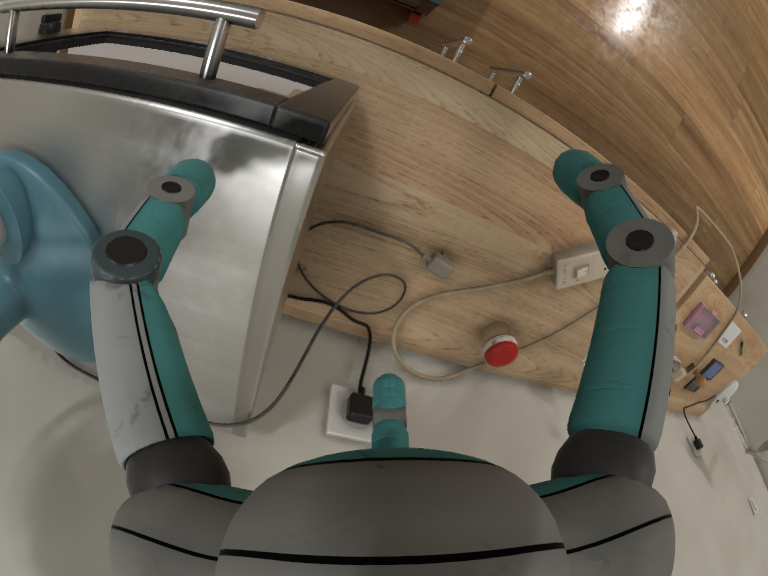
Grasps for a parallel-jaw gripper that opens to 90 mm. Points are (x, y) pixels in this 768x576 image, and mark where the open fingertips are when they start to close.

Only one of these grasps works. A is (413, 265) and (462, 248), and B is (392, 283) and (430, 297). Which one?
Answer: A

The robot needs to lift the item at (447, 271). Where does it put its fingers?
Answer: [[416, 260], [426, 238]]

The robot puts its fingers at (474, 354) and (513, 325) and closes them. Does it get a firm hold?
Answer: Yes

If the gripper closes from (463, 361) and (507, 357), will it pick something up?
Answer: No

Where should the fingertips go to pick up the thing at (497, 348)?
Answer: [[476, 351], [520, 335]]

